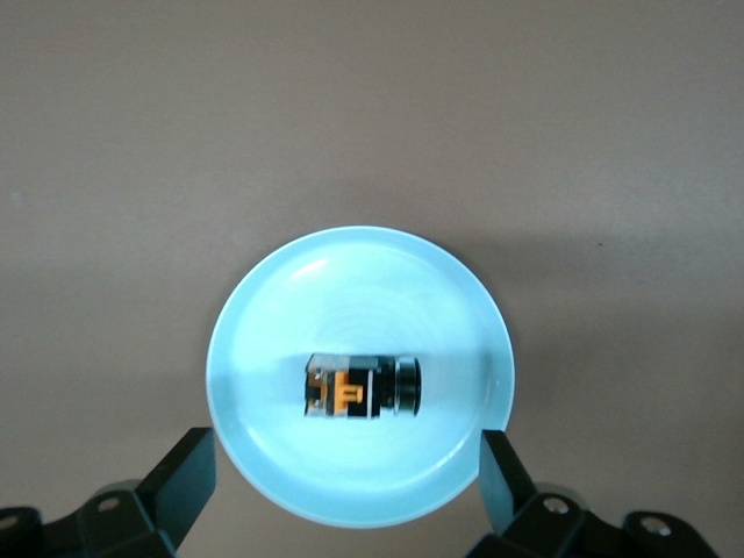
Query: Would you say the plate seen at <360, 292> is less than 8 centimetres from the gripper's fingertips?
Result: no
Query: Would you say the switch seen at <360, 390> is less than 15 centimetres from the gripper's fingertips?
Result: yes
